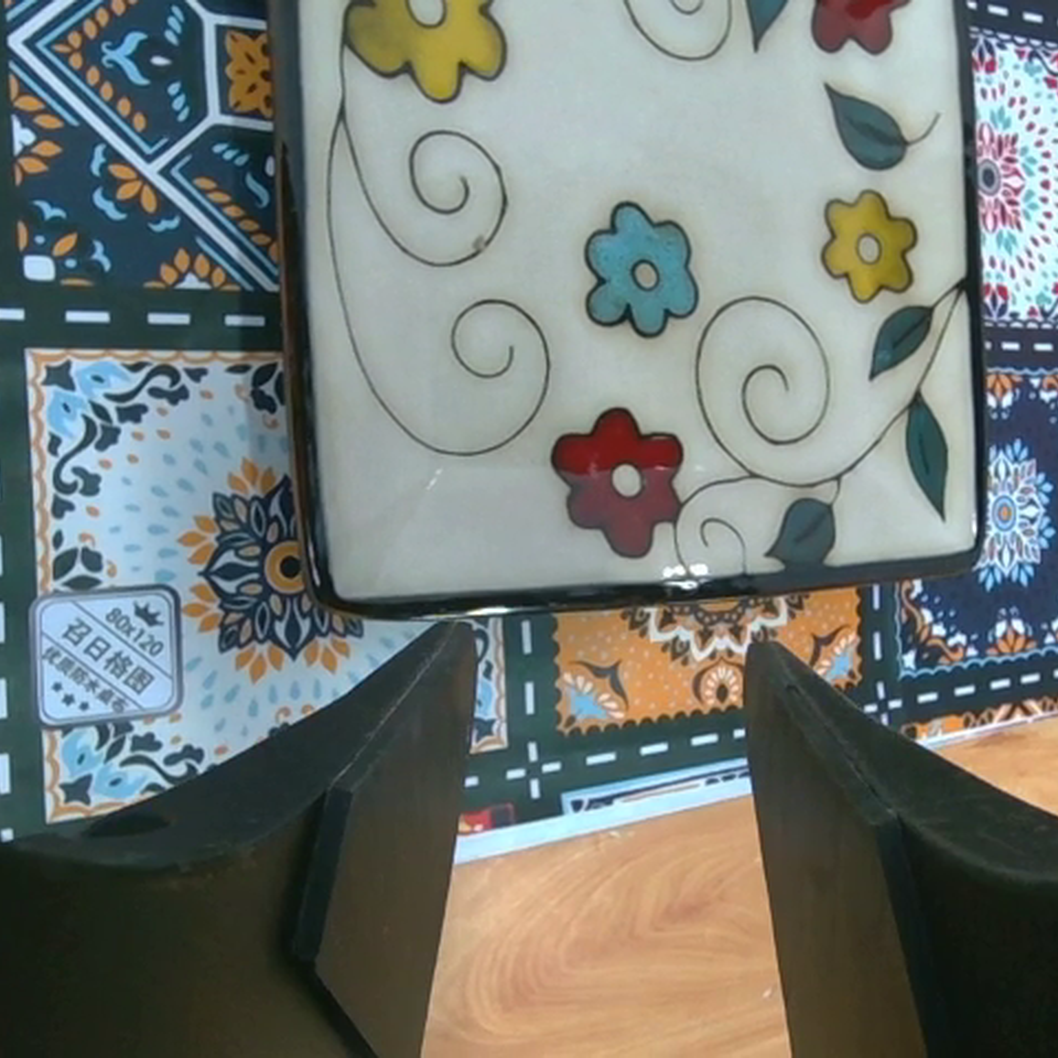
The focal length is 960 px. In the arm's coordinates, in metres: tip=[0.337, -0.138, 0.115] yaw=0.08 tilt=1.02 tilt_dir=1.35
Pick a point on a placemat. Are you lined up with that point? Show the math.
Placemat: at (45, 633)
Going straight down, the gripper lands at: (434, 638)
Gap right in the image ≈ -0.086 m
Gap up in the image ≈ 0.001 m
Image right, in the arm's axes = (cos(yaw), sin(yaw)) = (cos(0.08), sin(0.08)) = (0.997, 0.080)
Image up, in the arm's axes = (-sin(yaw), cos(yaw)) = (-0.080, 0.997)
Move = gap right × image right + gap up × image up = -0.086 × (0.997, 0.080) + 0.001 × (-0.080, 0.997) = (-0.086, -0.006) m
Goal = tip + move = (0.337, -0.138) + (-0.086, -0.006) = (0.251, -0.144) m
Distance to move = √((-0.086)² + (-0.006)²) = 0.086 m
Lined up (within 0.02 m)? 0.086 ≥ 0.02, so no
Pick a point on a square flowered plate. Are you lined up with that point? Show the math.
Square flowered plate: at (629, 197)
Going straight down, the gripper lands at: (434, 638)
Gap right in the image ≈ 0.046 m
Gap up in the image ≈ 0.120 m
Image right, in the arm's axes = (cos(yaw), sin(yaw)) = (cos(0.08), sin(0.08)) = (0.997, 0.080)
Image up, in the arm's axes = (-sin(yaw), cos(yaw)) = (-0.080, 0.997)
Move = gap right × image right + gap up × image up = 0.046 × (0.997, 0.080) + 0.120 × (-0.080, 0.997) = (0.036, 0.123) m
Goal = tip + move = (0.337, -0.138) + (0.036, 0.123) = (0.373, -0.015) m
Distance to move = √(0.036² + 0.123²) = 0.128 m
Lined up (within 0.02 m)? 0.128 ≥ 0.02, so no
